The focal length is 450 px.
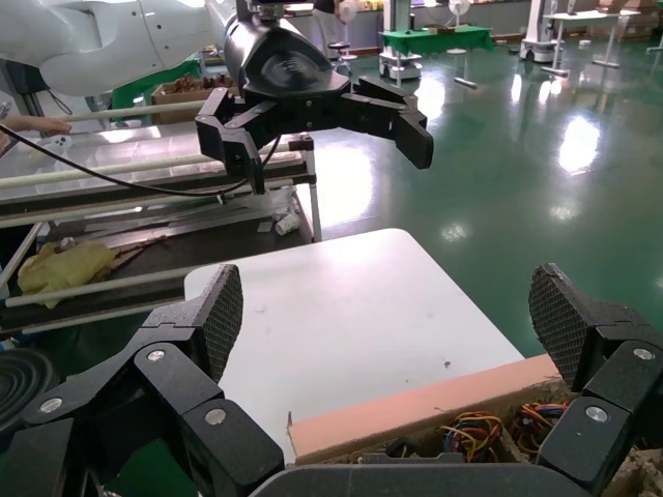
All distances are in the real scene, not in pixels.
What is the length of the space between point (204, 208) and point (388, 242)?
1.378m

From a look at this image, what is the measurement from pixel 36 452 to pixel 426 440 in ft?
1.233

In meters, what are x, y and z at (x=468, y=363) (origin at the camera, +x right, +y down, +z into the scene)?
(0.258, 0.217, 0.834)

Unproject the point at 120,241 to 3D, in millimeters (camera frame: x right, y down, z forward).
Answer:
(-953, -30, 2091)

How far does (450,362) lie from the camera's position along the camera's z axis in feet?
2.752

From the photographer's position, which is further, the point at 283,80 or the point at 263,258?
the point at 263,258

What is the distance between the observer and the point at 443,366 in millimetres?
837

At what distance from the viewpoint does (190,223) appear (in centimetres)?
219.4

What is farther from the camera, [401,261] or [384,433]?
[401,261]

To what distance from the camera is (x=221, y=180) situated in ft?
5.211

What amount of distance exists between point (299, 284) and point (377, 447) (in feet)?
2.339

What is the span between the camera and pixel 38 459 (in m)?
0.077

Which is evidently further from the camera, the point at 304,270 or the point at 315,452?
the point at 304,270

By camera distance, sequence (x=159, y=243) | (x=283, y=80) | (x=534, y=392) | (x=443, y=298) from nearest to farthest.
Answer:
(x=283, y=80), (x=534, y=392), (x=443, y=298), (x=159, y=243)

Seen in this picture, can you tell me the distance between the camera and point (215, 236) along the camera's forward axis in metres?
2.089

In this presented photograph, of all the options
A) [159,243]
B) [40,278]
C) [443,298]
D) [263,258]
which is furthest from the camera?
[159,243]

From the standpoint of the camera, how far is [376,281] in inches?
42.37

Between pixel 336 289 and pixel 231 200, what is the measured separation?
4.697ft

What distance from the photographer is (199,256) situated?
77.07 inches

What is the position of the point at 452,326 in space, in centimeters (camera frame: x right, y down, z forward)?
(25.0, 16.2, 92.1)

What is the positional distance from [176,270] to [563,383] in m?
1.603

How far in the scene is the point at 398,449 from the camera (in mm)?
363

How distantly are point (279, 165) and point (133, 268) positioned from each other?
813 mm
